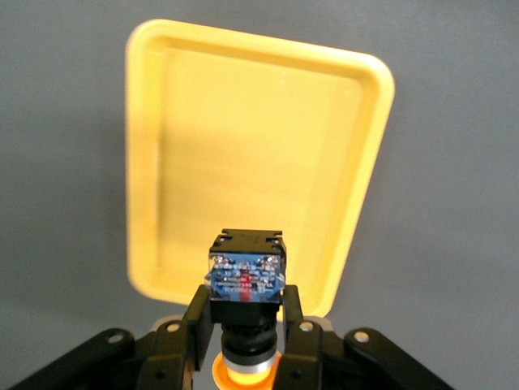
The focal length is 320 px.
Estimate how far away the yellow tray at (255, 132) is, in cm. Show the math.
Physical size ≈ 26.4 cm
Edges: (126, 153), (364, 193)
Apparent size = √((364 - 126)² + (193 - 153)²) = 241 px
Distance = focal length × physical size / apparent size = 320 × 26.4 / 241 = 35.1 cm
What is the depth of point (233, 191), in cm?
38.2
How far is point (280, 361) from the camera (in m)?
0.091
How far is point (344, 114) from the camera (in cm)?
34.0
